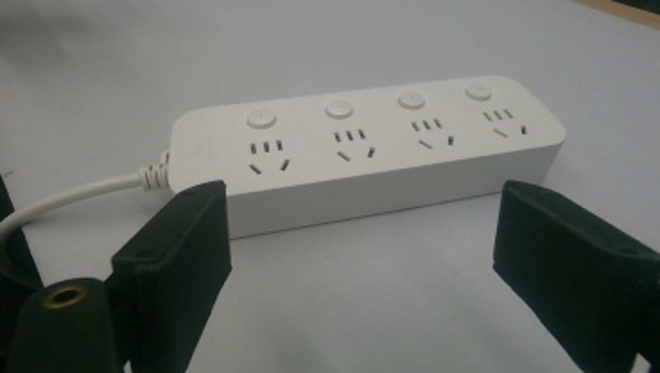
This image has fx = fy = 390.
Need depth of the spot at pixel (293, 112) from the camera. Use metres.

0.211 metres

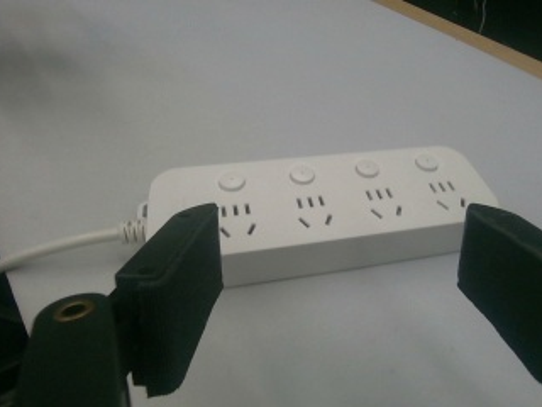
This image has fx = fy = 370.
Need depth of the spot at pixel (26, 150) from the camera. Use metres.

0.279 metres

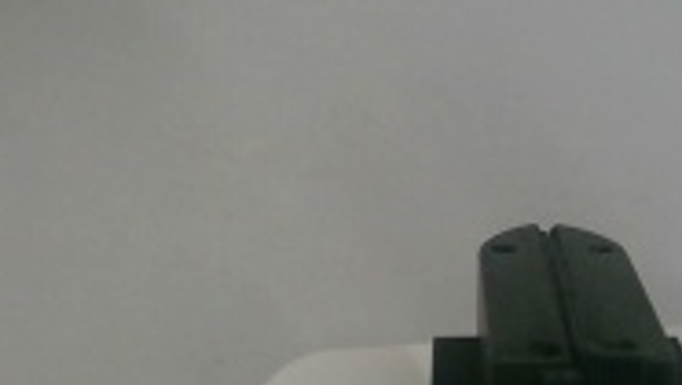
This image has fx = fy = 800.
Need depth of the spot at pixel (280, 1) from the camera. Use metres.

0.222 metres

